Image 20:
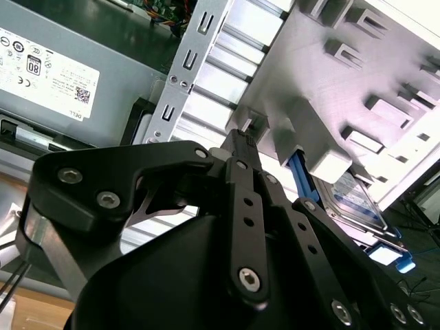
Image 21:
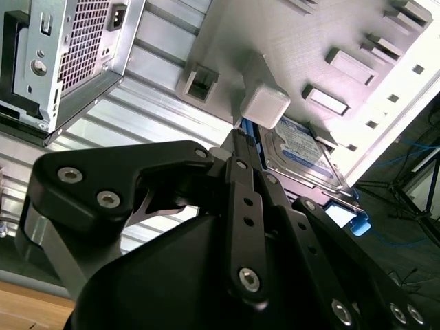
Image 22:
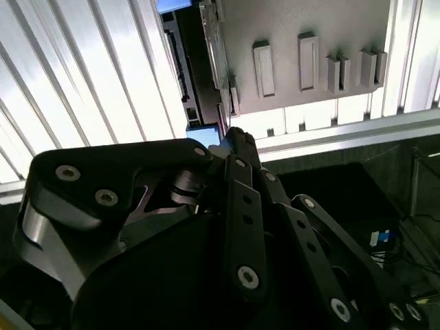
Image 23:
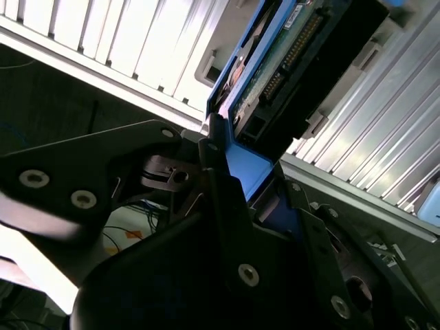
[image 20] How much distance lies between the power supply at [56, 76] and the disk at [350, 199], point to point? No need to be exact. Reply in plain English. The segment joining the power supply at [56, 76] and the disk at [350, 199] has a length of 293 millimeters.
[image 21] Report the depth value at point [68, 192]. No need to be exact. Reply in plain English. The distance between the lens and point [68, 192] is 69 millimeters.
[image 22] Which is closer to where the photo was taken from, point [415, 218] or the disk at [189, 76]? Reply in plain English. Between the disk at [189, 76] and point [415, 218], the nearer to the camera turns out to be the disk at [189, 76].
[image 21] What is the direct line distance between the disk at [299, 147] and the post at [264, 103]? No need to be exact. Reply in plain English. The real-world distance between the disk at [299, 147] and the post at [264, 103] is approximately 98 millimeters.
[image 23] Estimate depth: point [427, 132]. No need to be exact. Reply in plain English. The z-distance from the camera to point [427, 132] is 436 millimeters.
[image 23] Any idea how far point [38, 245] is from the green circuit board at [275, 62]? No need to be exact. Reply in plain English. The straight-line distance between point [38, 245] and the green circuit board at [275, 62] is 109 millimeters.
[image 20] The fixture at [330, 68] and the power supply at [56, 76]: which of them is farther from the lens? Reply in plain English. Between the fixture at [330, 68] and the power supply at [56, 76], the greater distance from the camera belongs to the fixture.
